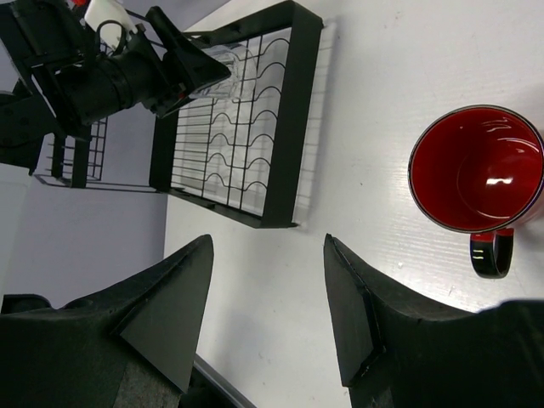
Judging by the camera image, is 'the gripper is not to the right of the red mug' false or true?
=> True.
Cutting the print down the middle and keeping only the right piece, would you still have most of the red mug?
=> Yes.
